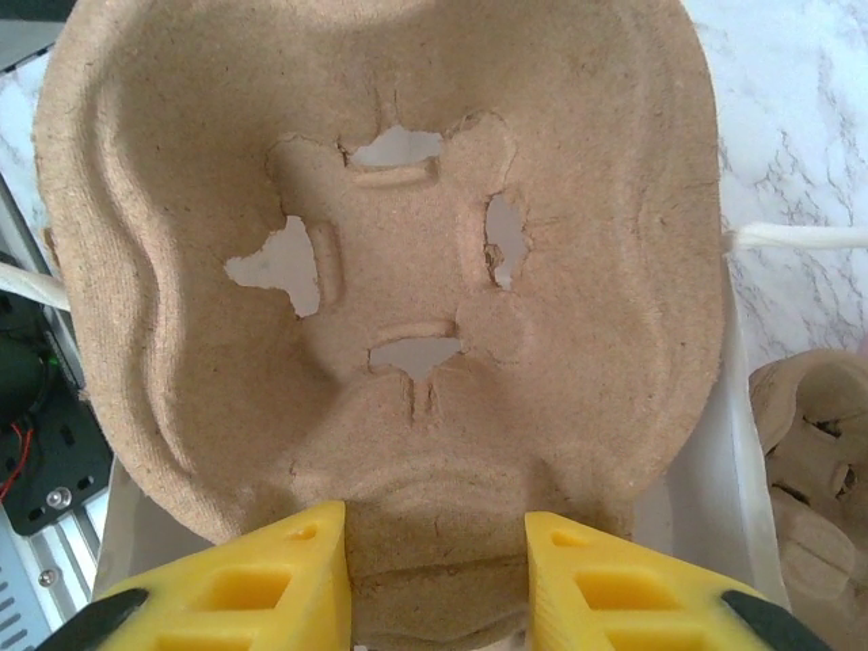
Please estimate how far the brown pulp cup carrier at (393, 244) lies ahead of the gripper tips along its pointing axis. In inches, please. about 1.9 inches
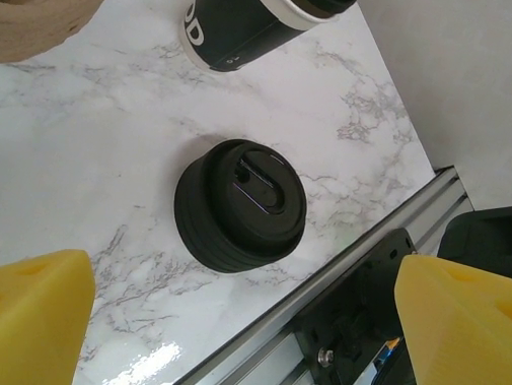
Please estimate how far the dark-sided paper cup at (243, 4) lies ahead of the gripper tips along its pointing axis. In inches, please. about 8.2 inches
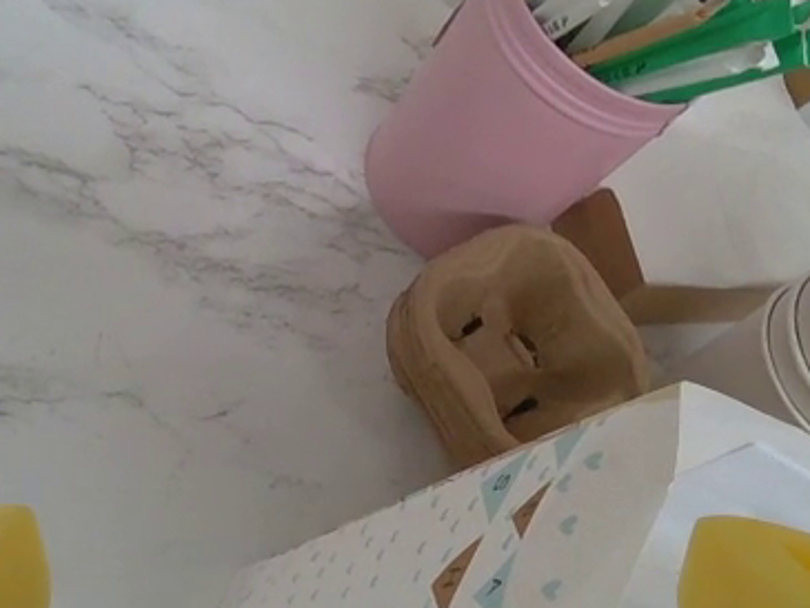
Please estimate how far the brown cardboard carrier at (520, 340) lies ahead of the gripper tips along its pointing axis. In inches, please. about 11.5 inches
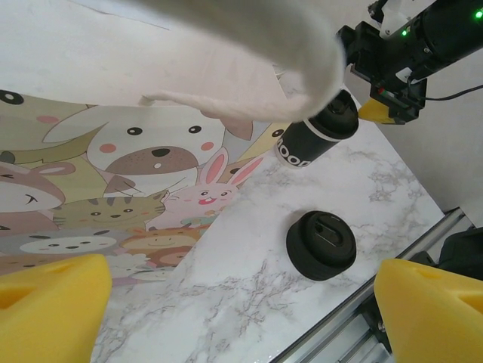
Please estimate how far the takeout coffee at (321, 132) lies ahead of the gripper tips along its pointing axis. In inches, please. about 12.4 inches
